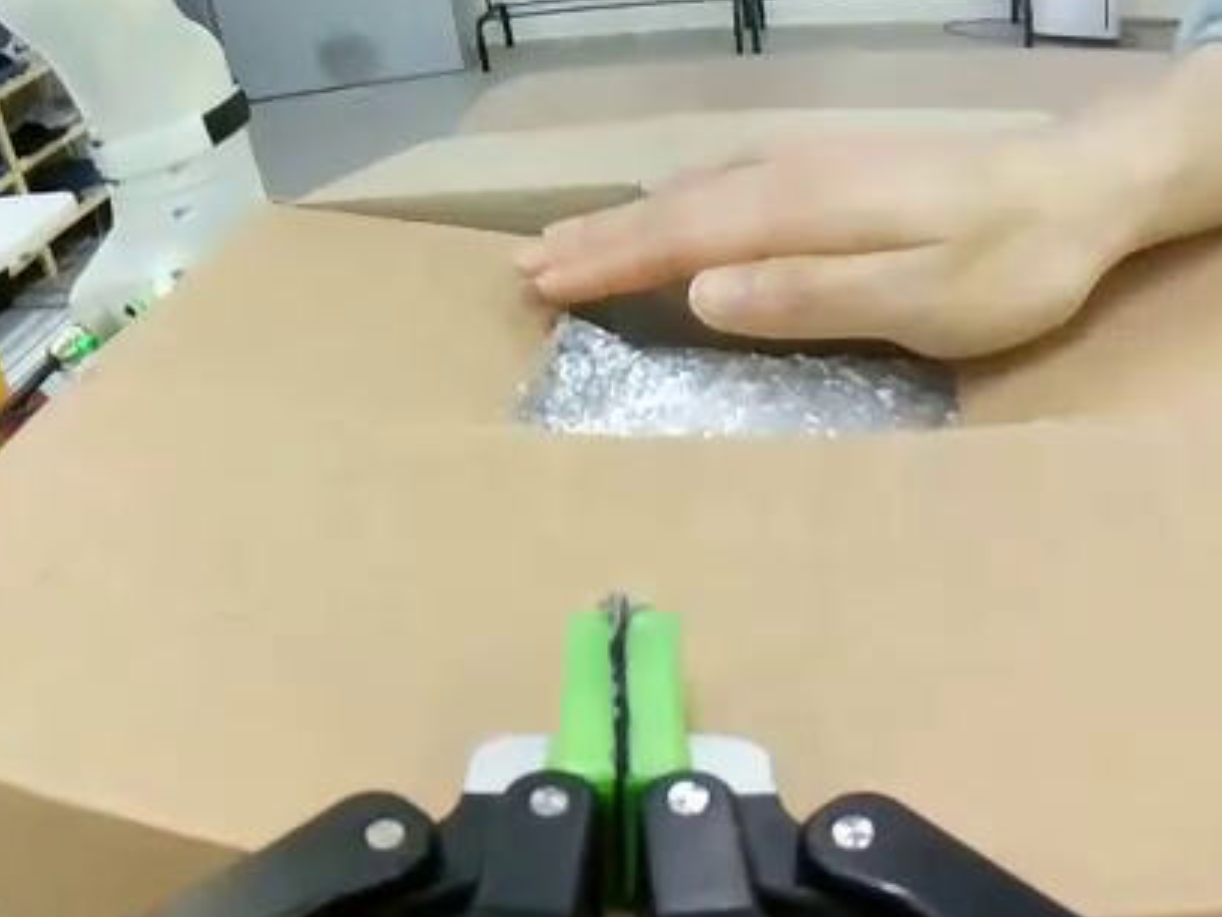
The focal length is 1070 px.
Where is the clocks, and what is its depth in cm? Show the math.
Position in the image: (735, 382)
Edge pixels: (542, 374), (954, 398)
Size in pixels = √((954 - 542)² + (398 - 374)²) = 413 px
Actual size ≈ 10.0 cm
Depth = focal length × actual size / size in pixels = 1070 × 10.0 / 413 = 25.9 cm
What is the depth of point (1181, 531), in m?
0.158
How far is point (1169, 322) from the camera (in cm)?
23.1
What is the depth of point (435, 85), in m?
3.932
